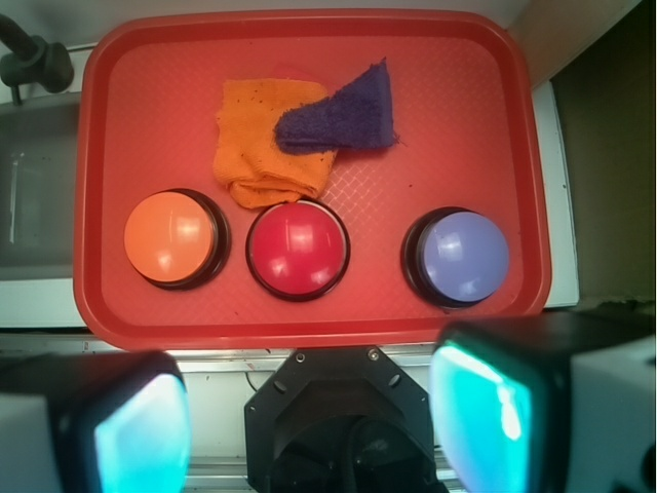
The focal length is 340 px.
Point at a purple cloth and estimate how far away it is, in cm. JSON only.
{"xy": [343, 117], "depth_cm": 28.4}
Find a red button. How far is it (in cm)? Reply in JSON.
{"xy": [296, 251], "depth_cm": 28.0}
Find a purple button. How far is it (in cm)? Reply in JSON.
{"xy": [464, 257], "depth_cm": 27.9}
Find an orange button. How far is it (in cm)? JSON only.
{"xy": [170, 237], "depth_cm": 27.8}
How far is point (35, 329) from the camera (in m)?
0.31
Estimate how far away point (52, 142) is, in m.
0.32
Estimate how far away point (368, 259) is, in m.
0.31
